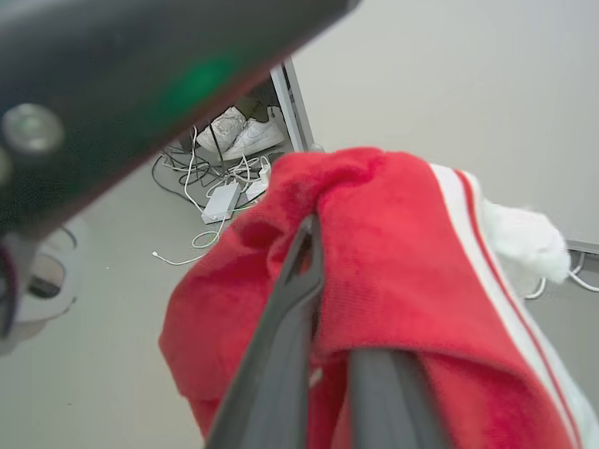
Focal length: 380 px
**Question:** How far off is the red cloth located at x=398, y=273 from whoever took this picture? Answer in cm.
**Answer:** 7.1

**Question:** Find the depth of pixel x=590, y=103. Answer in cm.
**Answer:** 49.6

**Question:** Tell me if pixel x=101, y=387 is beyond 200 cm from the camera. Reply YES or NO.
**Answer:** NO

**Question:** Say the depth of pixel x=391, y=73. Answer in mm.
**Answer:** 671

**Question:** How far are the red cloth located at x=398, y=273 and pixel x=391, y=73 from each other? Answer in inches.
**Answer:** 26.8

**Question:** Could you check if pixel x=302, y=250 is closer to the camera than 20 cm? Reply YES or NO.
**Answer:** YES

